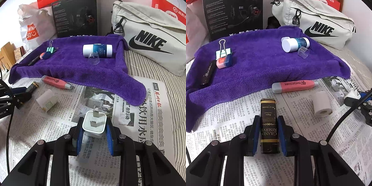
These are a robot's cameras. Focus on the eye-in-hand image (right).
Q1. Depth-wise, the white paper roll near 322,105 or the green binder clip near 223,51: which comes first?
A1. the white paper roll

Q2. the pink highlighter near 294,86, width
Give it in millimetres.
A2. ~17 mm

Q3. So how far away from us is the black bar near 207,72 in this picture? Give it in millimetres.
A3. ~162 mm

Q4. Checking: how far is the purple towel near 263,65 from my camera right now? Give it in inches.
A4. ~7 in

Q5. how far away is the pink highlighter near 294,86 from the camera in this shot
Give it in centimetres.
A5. ~15 cm

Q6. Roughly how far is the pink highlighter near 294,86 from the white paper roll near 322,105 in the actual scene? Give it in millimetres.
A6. ~55 mm

